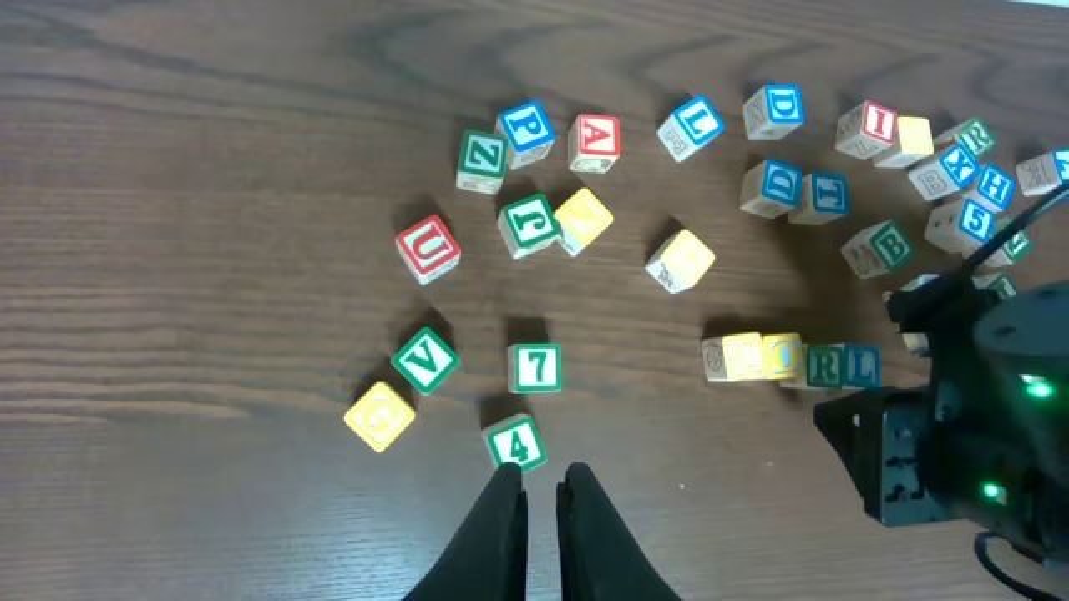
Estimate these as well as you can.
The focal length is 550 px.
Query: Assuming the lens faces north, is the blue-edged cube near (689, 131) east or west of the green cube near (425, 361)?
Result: east
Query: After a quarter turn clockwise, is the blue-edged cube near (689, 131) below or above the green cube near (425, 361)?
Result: below
